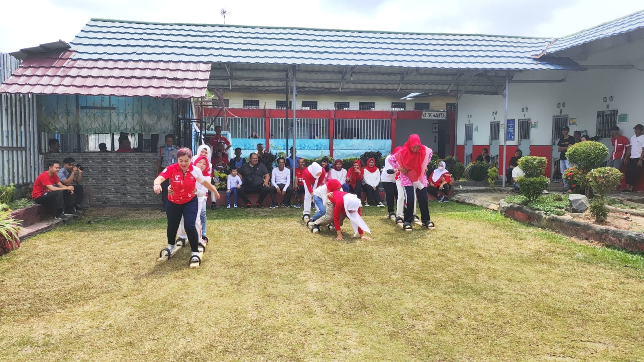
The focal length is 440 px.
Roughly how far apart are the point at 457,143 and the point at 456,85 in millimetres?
4770

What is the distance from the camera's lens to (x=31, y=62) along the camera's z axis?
9148 millimetres

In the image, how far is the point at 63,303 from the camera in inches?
160

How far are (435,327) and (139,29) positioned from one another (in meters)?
10.8

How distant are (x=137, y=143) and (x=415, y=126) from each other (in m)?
14.8

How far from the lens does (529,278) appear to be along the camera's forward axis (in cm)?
488

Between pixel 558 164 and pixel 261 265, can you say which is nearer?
pixel 261 265

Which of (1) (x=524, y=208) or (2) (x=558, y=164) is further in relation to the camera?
(2) (x=558, y=164)

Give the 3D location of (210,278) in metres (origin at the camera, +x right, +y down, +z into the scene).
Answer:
(-1.22, 1.07, 4.84)

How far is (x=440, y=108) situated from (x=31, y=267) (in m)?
24.2

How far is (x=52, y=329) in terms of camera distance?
3.50m

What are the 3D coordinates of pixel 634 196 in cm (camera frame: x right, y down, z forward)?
(668, 33, 941)

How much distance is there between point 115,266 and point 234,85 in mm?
8444

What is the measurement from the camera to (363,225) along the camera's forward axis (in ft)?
22.1

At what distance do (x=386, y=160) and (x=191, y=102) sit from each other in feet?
22.9

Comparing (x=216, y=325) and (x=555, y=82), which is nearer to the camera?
(x=216, y=325)

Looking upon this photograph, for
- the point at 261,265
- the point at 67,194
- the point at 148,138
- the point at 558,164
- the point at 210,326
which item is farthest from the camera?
the point at 558,164

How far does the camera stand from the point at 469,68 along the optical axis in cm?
1070

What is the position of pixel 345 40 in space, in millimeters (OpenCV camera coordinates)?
(632, -3800, 11906)

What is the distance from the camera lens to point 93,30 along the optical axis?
1093cm

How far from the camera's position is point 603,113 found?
1141cm

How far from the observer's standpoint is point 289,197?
10156mm

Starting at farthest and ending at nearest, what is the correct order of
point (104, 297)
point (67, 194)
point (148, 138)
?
point (148, 138)
point (67, 194)
point (104, 297)
